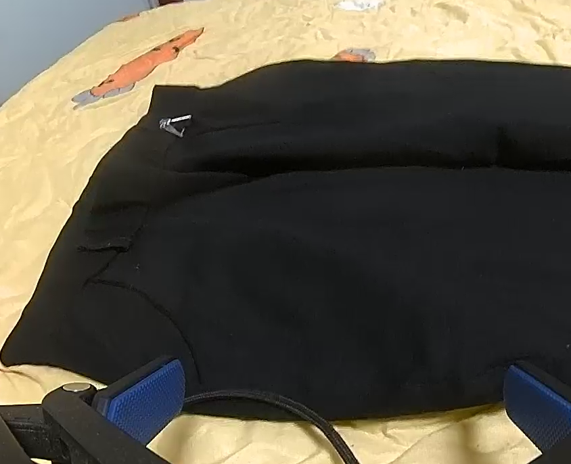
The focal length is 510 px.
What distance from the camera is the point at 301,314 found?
0.751ft

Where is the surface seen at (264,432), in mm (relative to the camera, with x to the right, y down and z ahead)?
(-10, 80, 192)

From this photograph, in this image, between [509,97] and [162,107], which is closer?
[509,97]

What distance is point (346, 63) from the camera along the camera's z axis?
16.77 inches

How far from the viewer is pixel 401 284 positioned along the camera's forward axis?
229 mm

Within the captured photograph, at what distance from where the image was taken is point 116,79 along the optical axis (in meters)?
0.559

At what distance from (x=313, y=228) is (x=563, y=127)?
0.170 metres

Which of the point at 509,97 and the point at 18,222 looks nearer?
the point at 509,97

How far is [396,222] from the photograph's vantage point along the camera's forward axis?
267 mm

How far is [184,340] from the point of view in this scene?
0.232 meters

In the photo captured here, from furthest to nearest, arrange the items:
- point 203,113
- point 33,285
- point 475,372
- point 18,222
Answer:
point 203,113 > point 18,222 > point 33,285 > point 475,372

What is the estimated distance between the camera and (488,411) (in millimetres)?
177

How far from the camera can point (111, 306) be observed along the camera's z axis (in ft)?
0.846

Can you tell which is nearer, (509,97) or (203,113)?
(509,97)

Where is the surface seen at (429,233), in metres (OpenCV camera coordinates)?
(0.075, 0.000, 0.256)

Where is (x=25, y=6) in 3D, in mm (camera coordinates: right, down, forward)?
(-587, -490, 927)

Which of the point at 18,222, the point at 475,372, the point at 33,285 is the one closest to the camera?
the point at 475,372

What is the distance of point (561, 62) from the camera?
0.399 meters

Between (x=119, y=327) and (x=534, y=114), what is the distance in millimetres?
279

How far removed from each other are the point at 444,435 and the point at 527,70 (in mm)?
311

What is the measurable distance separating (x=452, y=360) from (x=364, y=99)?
8.95 inches

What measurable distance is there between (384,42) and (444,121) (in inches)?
8.78

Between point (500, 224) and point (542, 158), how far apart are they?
6.4 centimetres
